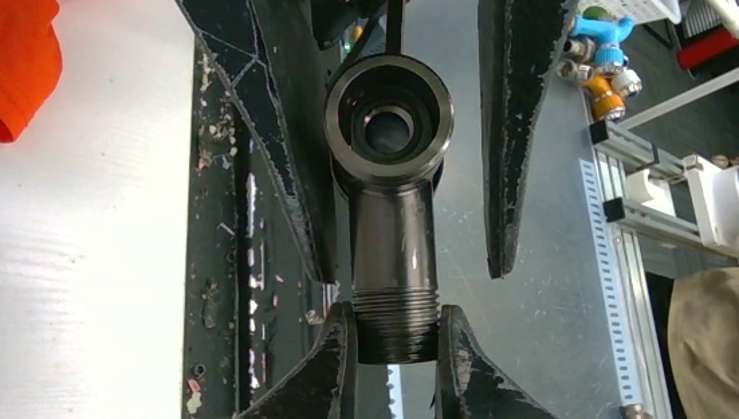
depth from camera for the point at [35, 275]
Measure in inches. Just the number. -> 12.5
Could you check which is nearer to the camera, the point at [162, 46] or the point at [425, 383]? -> point at [425, 383]
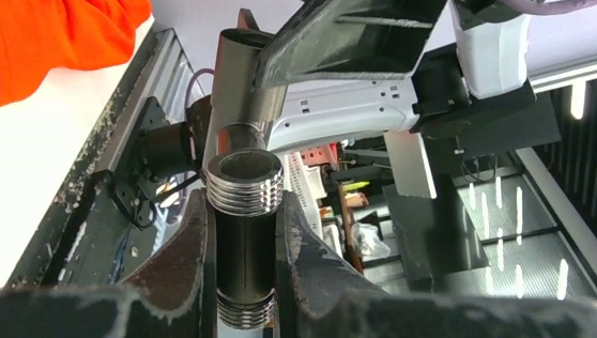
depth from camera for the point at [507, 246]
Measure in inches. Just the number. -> 172.1
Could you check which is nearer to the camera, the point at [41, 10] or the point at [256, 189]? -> point at [256, 189]
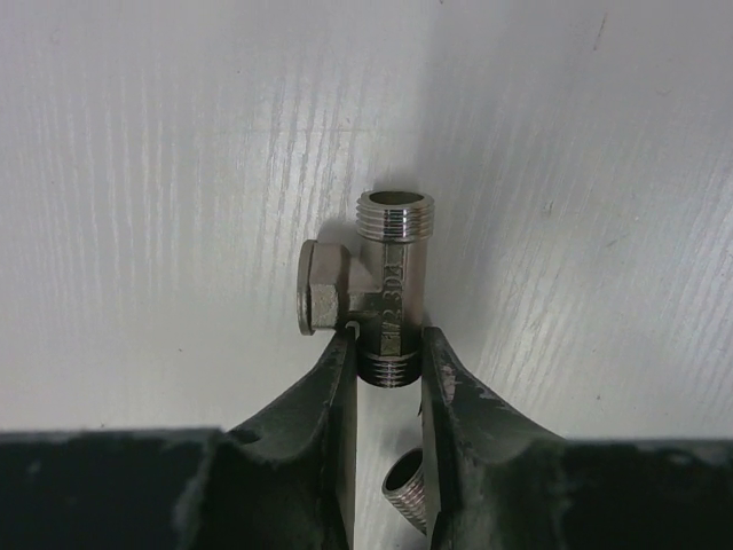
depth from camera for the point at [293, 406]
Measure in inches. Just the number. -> 3.6
